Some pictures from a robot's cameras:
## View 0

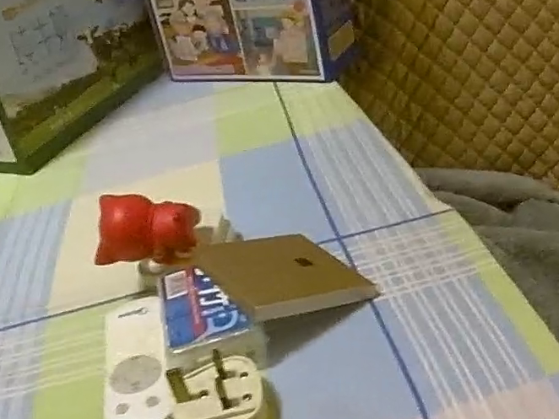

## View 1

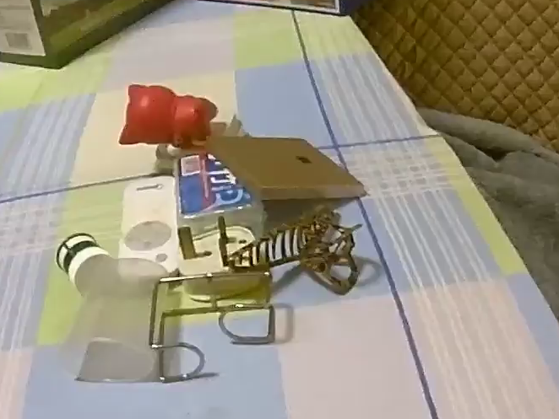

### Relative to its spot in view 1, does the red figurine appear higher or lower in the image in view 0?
lower

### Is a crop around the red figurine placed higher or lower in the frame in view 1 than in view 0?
higher

